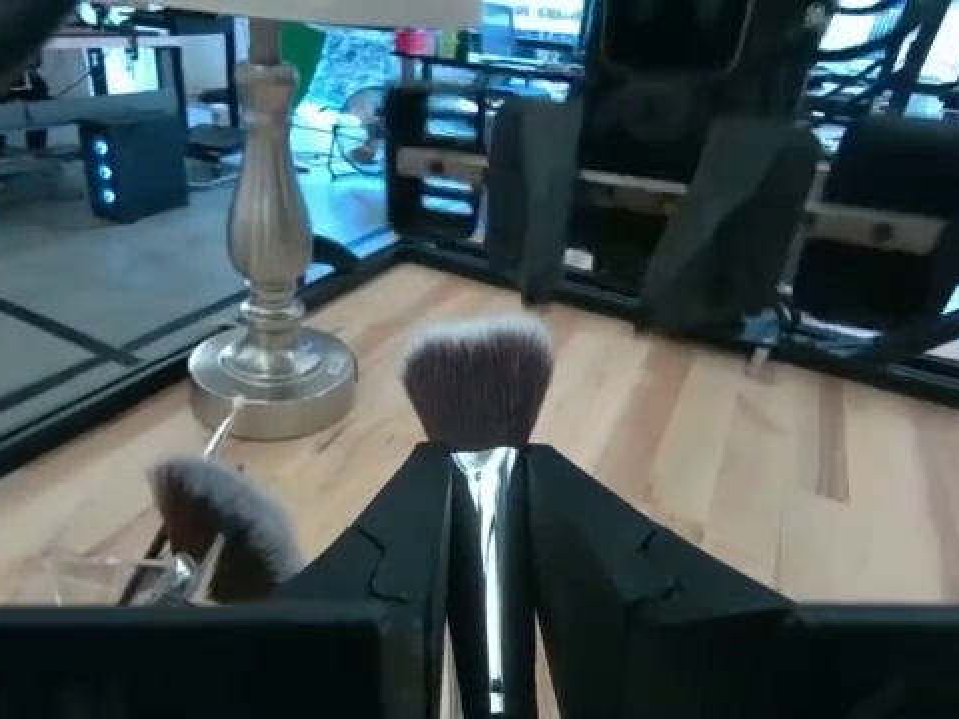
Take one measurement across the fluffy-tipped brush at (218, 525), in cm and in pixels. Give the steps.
True span ~ 3.4 cm
Edges: (182, 553), (264, 492)
Span in pixels = sqrt((264 - 182)**2 + (553 - 492)**2) = 102 px
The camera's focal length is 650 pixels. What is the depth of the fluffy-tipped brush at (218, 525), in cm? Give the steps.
Distance = focal length * true span / span in pixels = 650 * 3.4 / 102 = 21.7 cm
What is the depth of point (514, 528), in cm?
9.5
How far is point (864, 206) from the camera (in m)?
0.19
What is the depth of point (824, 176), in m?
0.19
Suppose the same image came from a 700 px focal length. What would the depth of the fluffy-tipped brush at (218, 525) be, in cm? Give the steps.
Distance = focal length * true span / span in pixels = 700 * 3.4 / 102 = 23.3 cm
